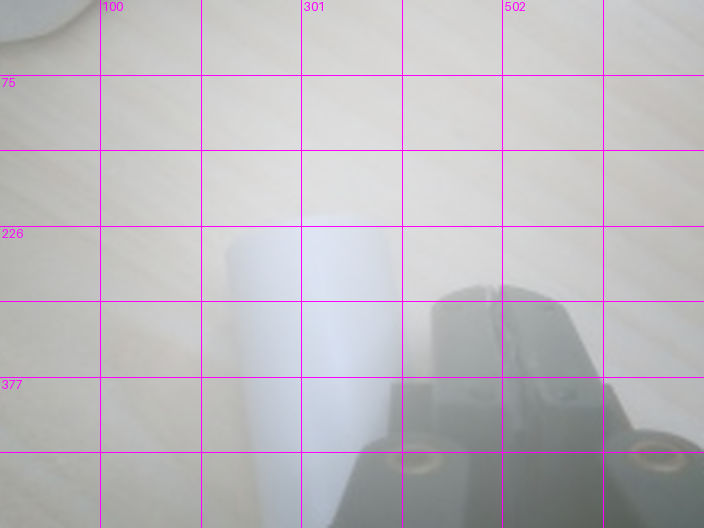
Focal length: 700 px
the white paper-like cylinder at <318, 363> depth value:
4.1 inches.
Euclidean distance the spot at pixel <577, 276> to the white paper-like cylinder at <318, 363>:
2.3 inches.
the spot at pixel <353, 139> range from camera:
5.4 inches.
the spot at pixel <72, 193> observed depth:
5.2 inches.
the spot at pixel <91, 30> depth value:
5.5 inches.
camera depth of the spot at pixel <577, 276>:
5.2 inches.
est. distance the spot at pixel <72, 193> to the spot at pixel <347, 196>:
1.9 inches.
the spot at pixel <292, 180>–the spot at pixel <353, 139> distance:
0.6 inches.
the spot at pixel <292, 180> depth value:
5.3 inches.
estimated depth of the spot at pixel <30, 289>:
5.0 inches.
